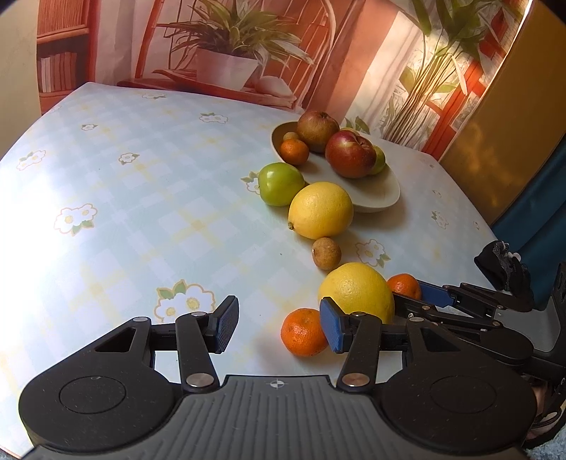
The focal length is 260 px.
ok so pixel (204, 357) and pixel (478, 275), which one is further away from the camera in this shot pixel (478, 275)
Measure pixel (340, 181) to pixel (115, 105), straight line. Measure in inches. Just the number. 15
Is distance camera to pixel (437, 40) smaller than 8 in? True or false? false
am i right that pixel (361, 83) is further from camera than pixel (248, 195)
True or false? true
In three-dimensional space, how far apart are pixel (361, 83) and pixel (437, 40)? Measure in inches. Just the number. 10
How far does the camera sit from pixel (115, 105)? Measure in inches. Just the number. 13
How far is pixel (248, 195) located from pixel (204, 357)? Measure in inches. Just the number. 9
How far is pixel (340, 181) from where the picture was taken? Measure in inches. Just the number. 14
